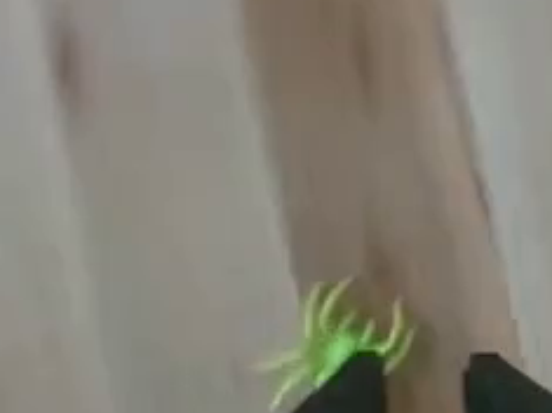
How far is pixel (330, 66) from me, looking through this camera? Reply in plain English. Maybe 16.9 centimeters.
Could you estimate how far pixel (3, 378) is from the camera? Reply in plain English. 16.7 centimeters from the camera.
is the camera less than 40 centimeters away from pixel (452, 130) yes
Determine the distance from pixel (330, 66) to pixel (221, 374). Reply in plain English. I get 7.0 centimeters.
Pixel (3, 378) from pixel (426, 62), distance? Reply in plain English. Roughly 11.4 centimeters in a straight line.
